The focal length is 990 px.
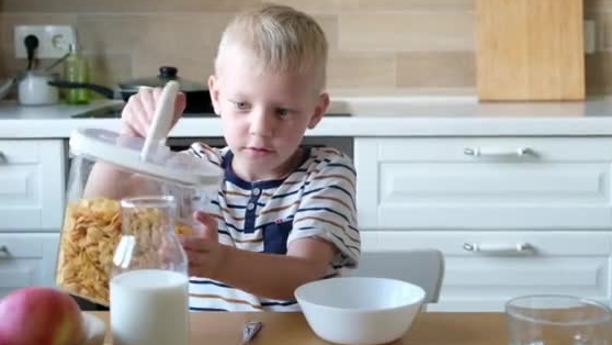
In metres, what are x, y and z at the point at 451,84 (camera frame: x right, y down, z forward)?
(0.42, -0.25, 2.85)

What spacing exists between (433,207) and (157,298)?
1504mm

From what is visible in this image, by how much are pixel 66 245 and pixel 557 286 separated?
163 centimetres

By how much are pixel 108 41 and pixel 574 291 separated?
1.47m

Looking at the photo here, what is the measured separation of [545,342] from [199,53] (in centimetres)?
203

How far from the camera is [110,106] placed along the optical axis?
2.70 meters

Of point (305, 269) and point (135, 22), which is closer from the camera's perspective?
point (305, 269)

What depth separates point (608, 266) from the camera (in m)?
2.37

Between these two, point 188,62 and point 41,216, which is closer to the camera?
point 41,216

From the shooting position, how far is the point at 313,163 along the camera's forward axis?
4.77 ft

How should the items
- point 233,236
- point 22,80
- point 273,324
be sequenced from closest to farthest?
1. point 273,324
2. point 233,236
3. point 22,80

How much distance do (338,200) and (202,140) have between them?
1.01 meters

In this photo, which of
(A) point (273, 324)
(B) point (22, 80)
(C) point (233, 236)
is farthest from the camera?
(B) point (22, 80)

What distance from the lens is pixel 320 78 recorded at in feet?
4.40

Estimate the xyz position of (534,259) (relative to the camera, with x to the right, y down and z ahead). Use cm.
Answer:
(55, 21, 238)

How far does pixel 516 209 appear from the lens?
2.35m

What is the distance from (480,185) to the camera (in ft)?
7.68

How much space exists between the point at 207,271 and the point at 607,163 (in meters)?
1.48

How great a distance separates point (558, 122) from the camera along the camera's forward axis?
2.29m

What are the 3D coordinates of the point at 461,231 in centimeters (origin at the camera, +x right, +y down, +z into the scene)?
(37, 14, 237)

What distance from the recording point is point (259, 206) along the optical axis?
1426 mm

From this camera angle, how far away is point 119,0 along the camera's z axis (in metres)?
2.85

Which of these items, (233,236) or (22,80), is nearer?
(233,236)
